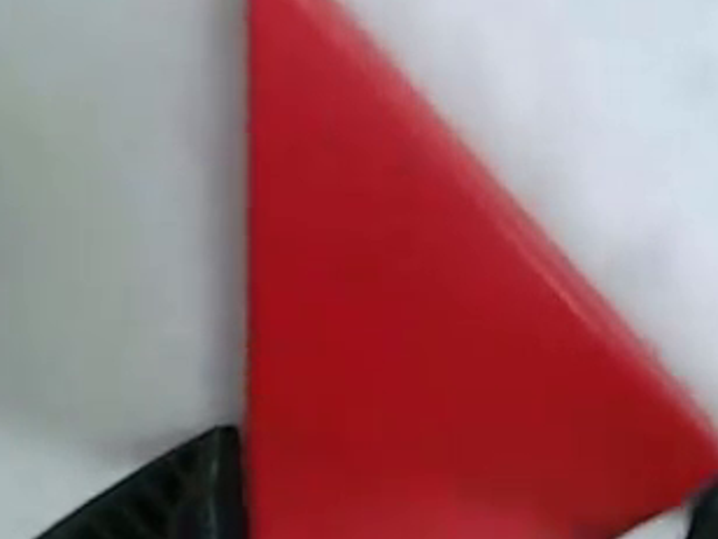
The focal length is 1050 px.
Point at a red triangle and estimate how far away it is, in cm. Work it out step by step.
Position in the image: (465, 423)
Edges: (250, 341), (637, 341)
Apparent size = 637 - 250 = 387 px
Physical size ~ 4.0 cm
Distance from the camera = focal length * physical size / apparent size = 1050 * 4.0 / 387 = 10.9 cm
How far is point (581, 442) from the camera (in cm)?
11.3
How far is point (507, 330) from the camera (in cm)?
10.7
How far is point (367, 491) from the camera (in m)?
0.121
